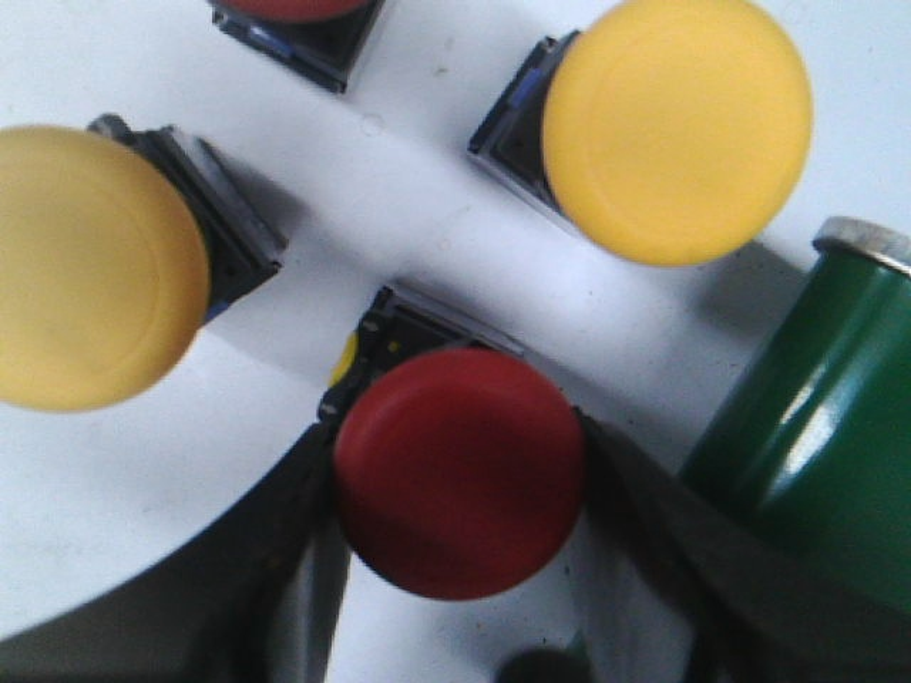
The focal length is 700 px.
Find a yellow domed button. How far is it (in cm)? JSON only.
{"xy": [675, 135], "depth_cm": 9.7}
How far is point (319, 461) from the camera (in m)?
0.105
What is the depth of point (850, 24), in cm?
17.3
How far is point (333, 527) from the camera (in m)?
0.108
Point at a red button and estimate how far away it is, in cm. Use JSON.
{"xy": [460, 451], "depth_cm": 10.5}
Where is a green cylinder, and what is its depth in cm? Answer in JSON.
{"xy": [802, 456], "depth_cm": 11.6}
